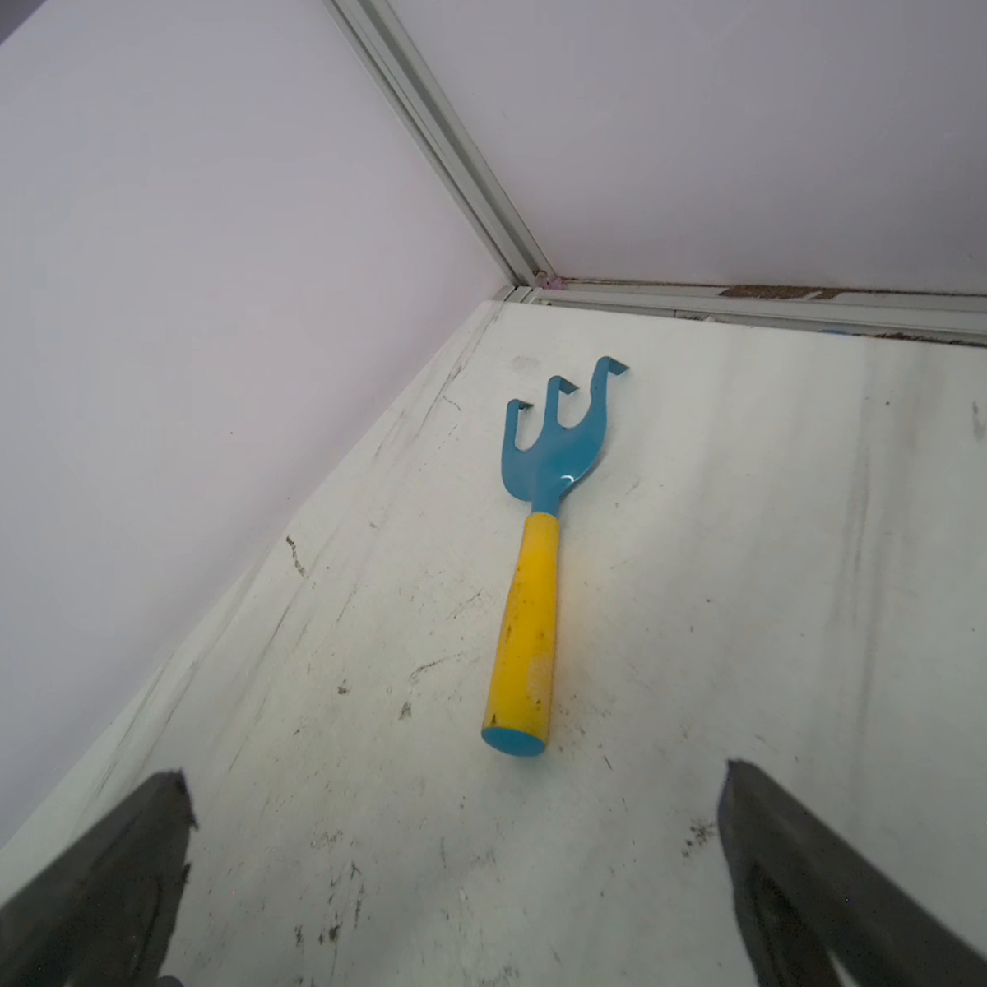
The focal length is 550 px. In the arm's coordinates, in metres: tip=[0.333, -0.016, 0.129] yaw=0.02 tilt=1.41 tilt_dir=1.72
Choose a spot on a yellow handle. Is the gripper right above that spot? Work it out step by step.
Yellow handle: at (524, 663)
Going straight down, the gripper lands at: (720, 960)
Offset right in the image ≈ -0.035 m
Offset up in the image ≈ 0.090 m
Image right, in the arm's axes = (cos(yaw), sin(yaw)) = (cos(0.02), sin(0.02)) = (1.000, 0.020)
Image up, in the arm's axes = (-sin(yaw), cos(yaw)) = (-0.020, 1.000)
Move = offset right · image right + offset up · image up = -0.035 · (1.000, 0.020) + 0.090 · (-0.020, 1.000) = (-0.037, 0.089) m
Target = tip + move = (0.333, -0.016) + (-0.037, 0.089) = (0.296, 0.073) m
Distance to move = √((-0.037)² + 0.089²) = 0.096 m
Lined up (within 0.02 m)? 0.096 ≥ 0.02, so no
